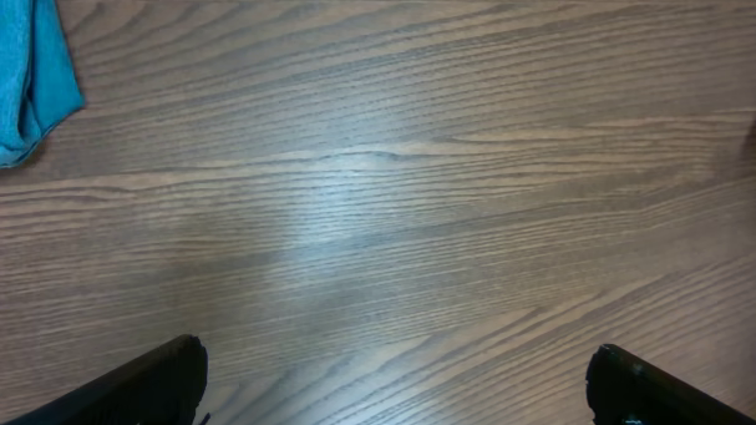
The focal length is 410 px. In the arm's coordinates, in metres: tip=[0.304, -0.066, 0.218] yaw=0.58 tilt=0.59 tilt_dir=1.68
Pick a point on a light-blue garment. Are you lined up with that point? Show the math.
Light-blue garment: pixel (40, 94)
Going straight down, the gripper lands at: (312, 275)
Offset right in the picture ≈ -0.173 m
Offset up in the picture ≈ 0.118 m
Picture right, in the arm's axes = (cos(yaw), sin(yaw)) = (cos(0.58), sin(0.58)) = (0.836, 0.548)
Picture up, in the arm's axes = (-sin(yaw), cos(yaw)) = (-0.548, 0.836)
Move = offset right × picture right + offset up × picture up = -0.173 × (0.836, 0.548) + 0.118 × (-0.548, 0.836) = (-0.209, 0.004) m
New position = tip + move = (0.304, -0.066) + (-0.209, 0.004) = (0.095, -0.062) m
Length of the move = √((-0.209)² + 0.004²) = 0.209 m
Lined up (within 0.02 m)? 0.209 ≥ 0.02, so no
